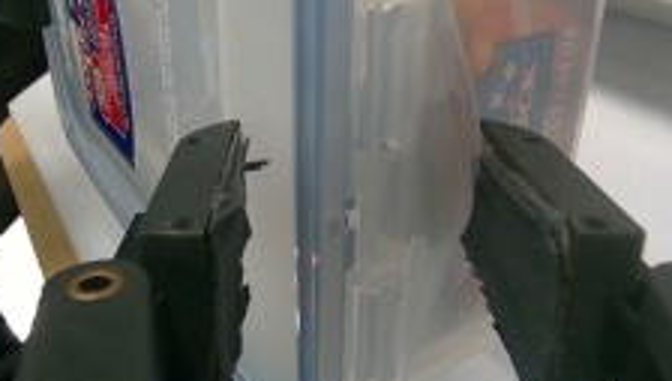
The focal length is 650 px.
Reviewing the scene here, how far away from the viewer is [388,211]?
103 mm

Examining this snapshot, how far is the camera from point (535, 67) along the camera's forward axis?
0.122 metres

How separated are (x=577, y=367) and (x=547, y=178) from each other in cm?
2.3

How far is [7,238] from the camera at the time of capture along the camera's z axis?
1353 mm

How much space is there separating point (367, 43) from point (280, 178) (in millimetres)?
30

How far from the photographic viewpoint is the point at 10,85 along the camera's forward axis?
1205mm

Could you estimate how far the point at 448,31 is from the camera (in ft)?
0.309

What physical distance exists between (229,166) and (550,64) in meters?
0.069

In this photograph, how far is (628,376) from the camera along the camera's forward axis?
76mm

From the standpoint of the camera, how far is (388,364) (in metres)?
0.133

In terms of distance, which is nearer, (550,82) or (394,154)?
(394,154)

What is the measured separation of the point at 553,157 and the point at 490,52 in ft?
0.080

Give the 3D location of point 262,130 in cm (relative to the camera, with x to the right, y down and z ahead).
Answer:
(-1.3, -1.1, 11.4)

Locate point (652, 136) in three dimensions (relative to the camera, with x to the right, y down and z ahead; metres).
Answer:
(0.121, -0.021, 0.255)

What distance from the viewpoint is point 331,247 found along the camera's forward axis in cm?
10.0

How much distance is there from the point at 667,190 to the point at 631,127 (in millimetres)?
32

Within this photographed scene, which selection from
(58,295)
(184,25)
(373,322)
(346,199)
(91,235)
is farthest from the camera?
(91,235)

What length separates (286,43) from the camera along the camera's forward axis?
0.094 metres

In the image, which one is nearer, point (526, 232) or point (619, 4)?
point (526, 232)

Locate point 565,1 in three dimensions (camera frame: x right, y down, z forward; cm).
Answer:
(4.1, -3.4, 11.7)

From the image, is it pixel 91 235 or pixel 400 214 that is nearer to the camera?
pixel 400 214

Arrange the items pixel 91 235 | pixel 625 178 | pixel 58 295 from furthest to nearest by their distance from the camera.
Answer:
pixel 91 235, pixel 625 178, pixel 58 295

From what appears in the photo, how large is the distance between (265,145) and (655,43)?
228mm
